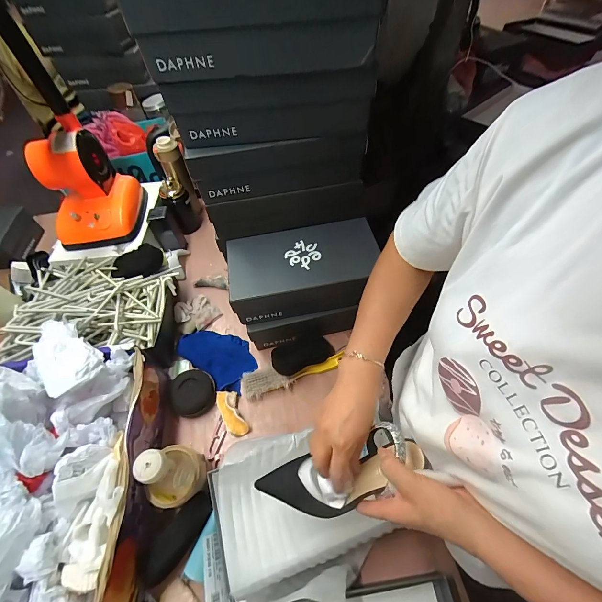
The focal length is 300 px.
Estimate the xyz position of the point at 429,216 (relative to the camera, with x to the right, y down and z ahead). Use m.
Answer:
(0.137, -0.090, 0.325)

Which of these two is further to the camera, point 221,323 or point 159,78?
point 221,323

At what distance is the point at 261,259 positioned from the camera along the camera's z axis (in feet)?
1.938

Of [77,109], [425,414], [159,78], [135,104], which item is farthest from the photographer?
[77,109]

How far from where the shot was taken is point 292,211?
0.598 m

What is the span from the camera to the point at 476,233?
263mm

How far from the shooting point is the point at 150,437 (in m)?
0.542

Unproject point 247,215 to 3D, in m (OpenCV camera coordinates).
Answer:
(-0.102, -0.165, 0.585)

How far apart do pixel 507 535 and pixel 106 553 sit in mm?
462

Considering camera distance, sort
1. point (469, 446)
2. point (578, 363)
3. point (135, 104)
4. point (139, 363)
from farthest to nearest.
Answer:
point (135, 104) → point (139, 363) → point (469, 446) → point (578, 363)

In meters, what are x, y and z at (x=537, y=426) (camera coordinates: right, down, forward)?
(0.165, 0.087, 0.212)

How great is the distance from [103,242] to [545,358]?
2.756 feet

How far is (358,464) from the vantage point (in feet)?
1.318

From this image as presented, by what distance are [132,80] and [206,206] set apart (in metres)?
0.851

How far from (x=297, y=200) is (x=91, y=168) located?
1.593 ft

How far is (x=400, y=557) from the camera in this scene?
484mm

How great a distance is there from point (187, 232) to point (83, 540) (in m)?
0.718

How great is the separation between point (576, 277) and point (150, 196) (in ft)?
3.213

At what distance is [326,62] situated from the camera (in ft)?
1.272

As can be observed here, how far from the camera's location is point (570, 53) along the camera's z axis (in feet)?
3.405

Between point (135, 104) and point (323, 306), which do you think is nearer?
point (323, 306)

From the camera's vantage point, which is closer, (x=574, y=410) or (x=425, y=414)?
(x=574, y=410)

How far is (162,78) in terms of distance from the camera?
39.4 centimetres
